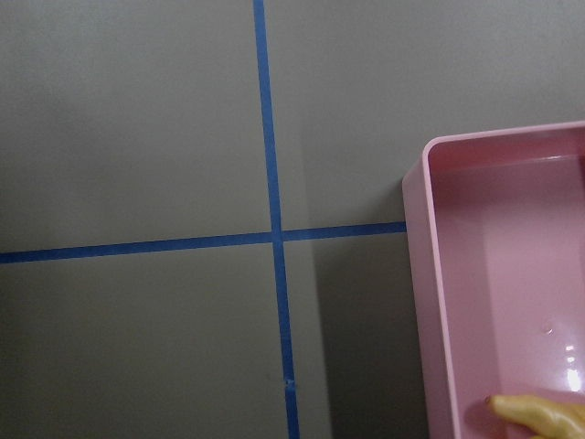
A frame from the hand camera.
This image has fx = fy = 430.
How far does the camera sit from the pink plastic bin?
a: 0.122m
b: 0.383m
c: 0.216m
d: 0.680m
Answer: b: 0.383m
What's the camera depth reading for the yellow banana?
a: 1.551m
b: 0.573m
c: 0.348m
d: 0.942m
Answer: c: 0.348m
